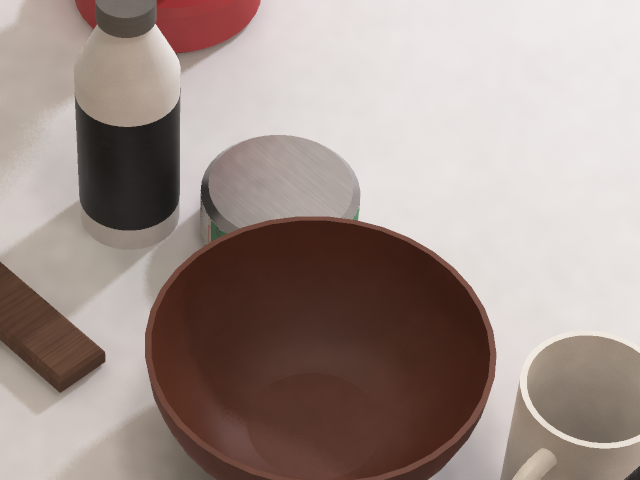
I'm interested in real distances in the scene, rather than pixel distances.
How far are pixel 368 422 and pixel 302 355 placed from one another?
0.052 metres

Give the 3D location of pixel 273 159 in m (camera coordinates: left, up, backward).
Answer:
(0.025, 0.043, -1.120)

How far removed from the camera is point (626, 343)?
970mm

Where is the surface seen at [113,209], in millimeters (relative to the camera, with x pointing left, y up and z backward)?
(108, 16, -1096)

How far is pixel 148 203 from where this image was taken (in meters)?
1.095

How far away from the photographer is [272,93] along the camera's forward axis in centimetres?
120.6

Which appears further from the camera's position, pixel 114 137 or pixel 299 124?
pixel 299 124

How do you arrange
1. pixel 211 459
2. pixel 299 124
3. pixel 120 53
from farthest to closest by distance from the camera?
pixel 299 124, pixel 120 53, pixel 211 459

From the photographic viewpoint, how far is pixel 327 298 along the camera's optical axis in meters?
1.067

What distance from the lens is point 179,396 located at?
1.017 meters

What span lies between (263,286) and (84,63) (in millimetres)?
144

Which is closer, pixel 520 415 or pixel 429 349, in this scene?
pixel 520 415

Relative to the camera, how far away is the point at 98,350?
1054 mm

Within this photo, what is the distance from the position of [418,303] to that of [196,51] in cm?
25.7

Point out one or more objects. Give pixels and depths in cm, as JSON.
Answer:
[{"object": "bowl", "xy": [319, 354], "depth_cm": 106.6}]

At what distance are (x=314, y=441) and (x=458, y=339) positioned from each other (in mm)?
87

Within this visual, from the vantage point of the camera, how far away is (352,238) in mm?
1053

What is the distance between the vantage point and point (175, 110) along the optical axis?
1.065 metres
